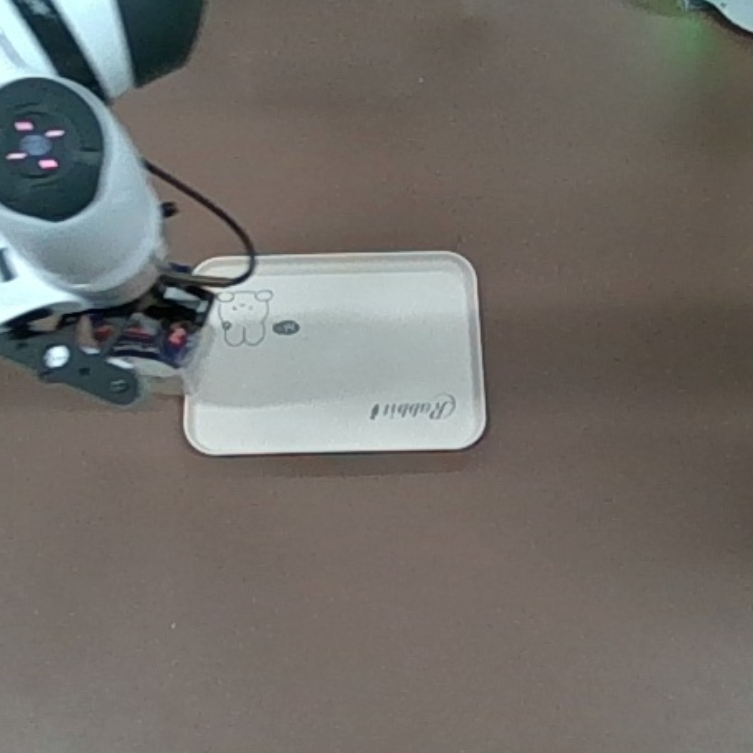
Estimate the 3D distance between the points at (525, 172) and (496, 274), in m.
0.135
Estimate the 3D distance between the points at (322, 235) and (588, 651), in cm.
50.9
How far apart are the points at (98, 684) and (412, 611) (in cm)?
30.5
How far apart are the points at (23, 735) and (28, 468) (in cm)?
25.9
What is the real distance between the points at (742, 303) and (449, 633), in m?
0.468
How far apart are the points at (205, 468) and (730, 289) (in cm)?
58.4
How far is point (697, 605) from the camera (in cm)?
103.7
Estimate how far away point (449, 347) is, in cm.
113.2
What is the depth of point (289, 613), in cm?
104.8
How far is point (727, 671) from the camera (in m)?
1.016
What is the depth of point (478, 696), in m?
1.013
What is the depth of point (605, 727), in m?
1.004
